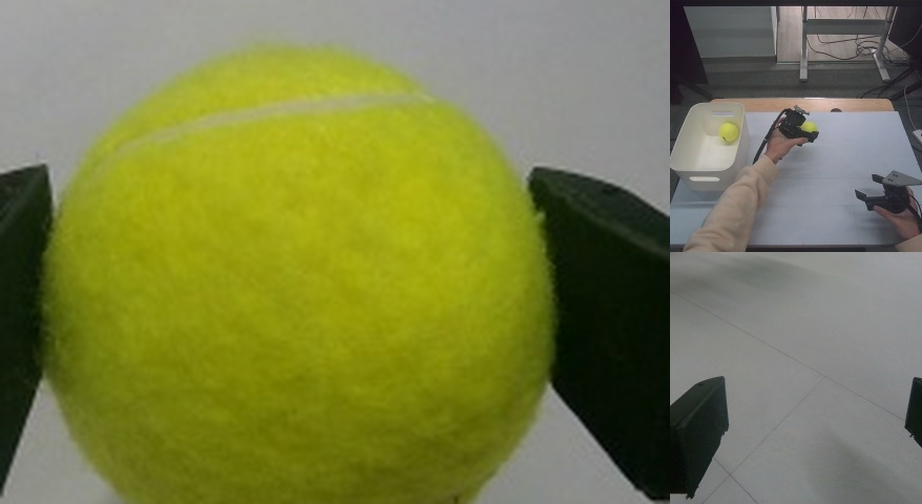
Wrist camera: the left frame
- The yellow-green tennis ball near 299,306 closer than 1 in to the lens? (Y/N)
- N
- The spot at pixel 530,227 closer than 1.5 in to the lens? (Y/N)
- N
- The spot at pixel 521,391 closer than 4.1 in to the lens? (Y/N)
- Y
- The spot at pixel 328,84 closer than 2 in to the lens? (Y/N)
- N
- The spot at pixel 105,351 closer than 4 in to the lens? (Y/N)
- Y
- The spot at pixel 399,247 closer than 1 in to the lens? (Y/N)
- N
